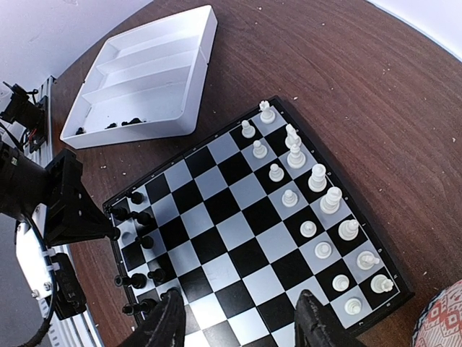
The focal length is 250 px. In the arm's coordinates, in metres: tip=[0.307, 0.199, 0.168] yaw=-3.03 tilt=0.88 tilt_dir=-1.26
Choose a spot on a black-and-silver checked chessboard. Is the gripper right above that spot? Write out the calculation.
Black-and-silver checked chessboard: pixel (232, 247)
Going straight down, the gripper lands at: (273, 289)
Gap right in the image ≈ -0.040 m
Gap up in the image ≈ 0.044 m
Image right, in the arm's axes = (cos(yaw), sin(yaw)) = (cos(-3.03), sin(-3.03)) = (-0.994, -0.111)
Image up, in the arm's axes = (-sin(yaw), cos(yaw)) = (0.111, -0.994)
Move = gap right × image right + gap up × image up = -0.040 × (-0.994, -0.111) + 0.044 × (0.111, -0.994) = (0.045, -0.039) m
Target = tip + move = (0.307, 0.199) + (0.045, -0.039) = (0.352, 0.160) m
Distance to move = √(0.045² + (-0.039)²) = 0.060 m
Lined up (within 0.02 m)? 0.060 ≥ 0.02, so no
